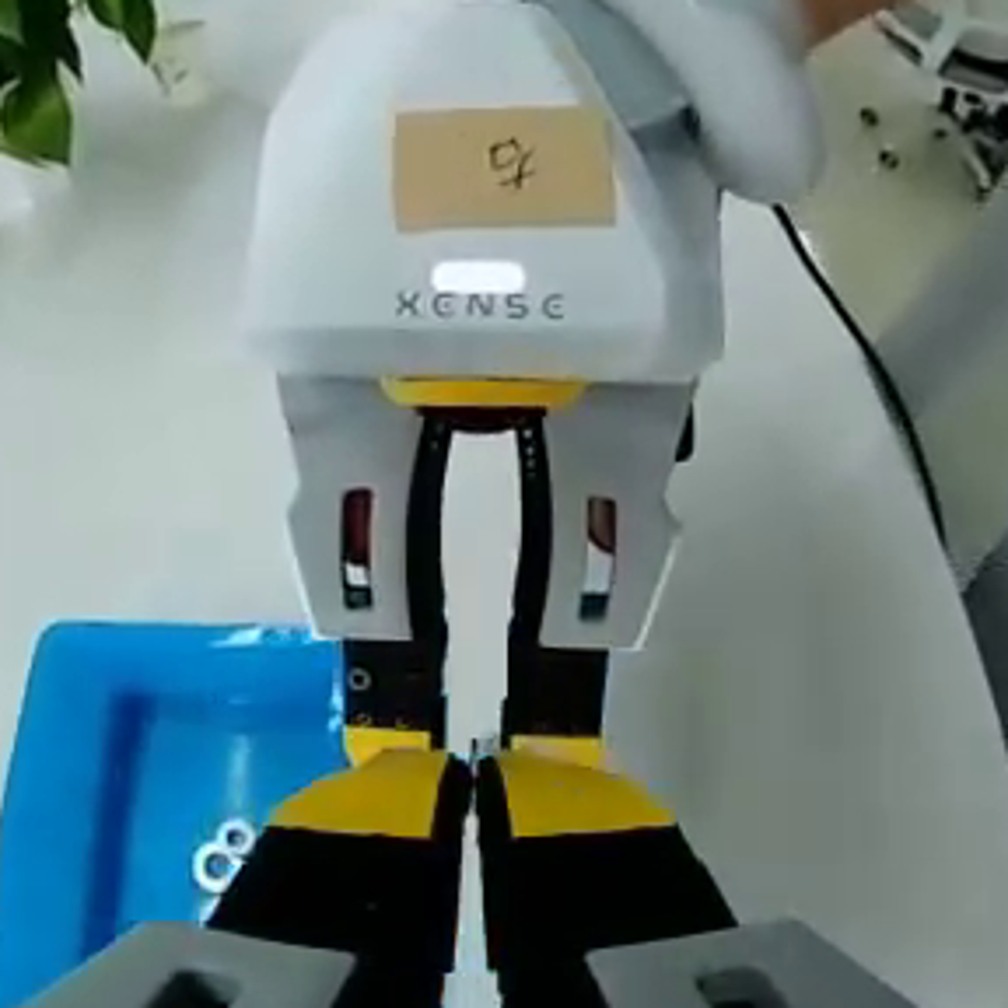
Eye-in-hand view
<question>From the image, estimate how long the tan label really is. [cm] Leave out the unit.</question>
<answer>2.5</answer>
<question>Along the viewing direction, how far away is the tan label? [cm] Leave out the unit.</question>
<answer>8.1</answer>
